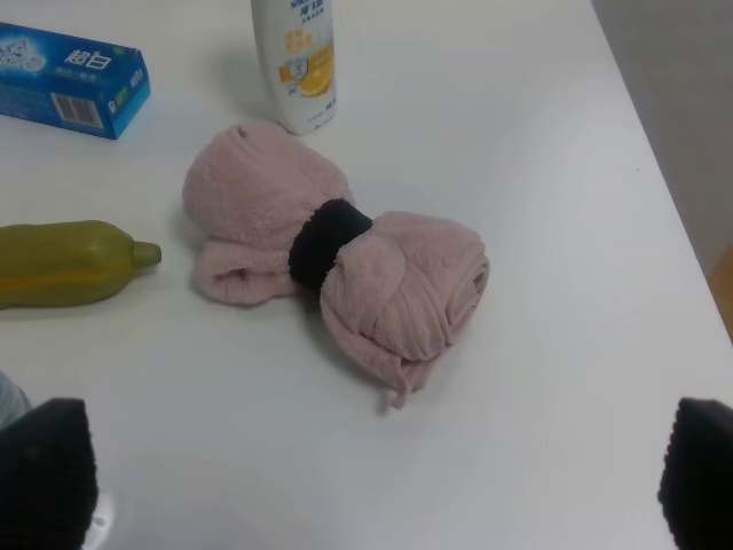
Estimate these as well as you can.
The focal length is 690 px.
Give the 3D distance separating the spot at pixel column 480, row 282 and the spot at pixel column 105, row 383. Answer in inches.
Roughly 8.9 in in a straight line.

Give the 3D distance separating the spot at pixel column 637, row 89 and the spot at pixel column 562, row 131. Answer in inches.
Roughly 15.9 in in a straight line.

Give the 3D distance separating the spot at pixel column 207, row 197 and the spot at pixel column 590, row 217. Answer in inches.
Roughly 10.5 in in a straight line.

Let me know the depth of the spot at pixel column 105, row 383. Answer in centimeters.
It's about 40.8 cm away.

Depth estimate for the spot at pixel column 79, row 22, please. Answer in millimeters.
611 mm, roughly.

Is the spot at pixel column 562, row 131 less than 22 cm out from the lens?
No

